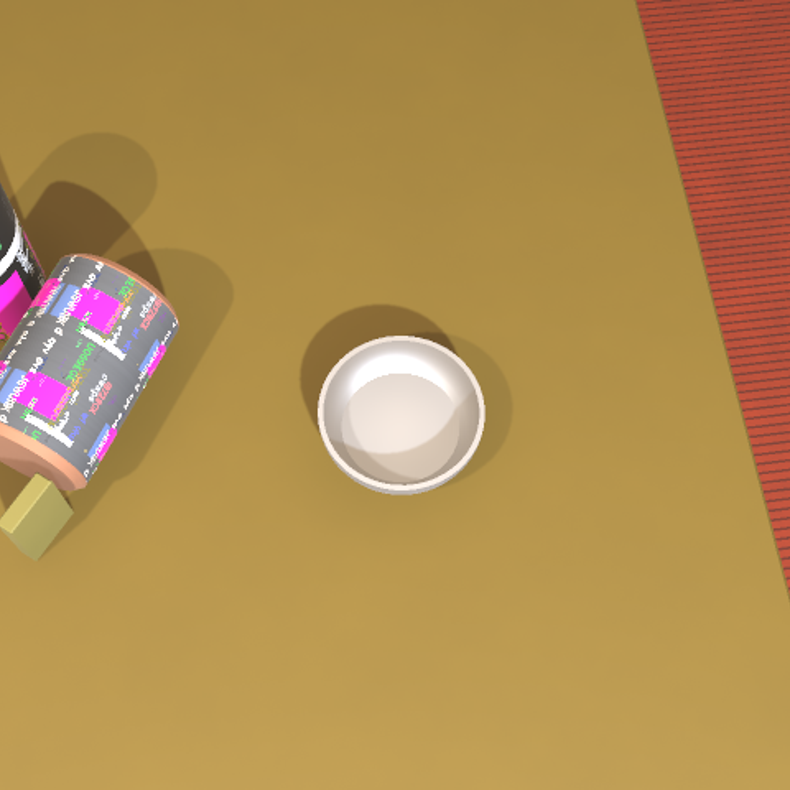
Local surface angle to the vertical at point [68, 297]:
76 degrees
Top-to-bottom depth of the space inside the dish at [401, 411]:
2 centimetres
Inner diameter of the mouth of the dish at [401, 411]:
9 centimetres
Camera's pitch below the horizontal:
67 degrees
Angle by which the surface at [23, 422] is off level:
11 degrees
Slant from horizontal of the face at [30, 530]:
90 degrees
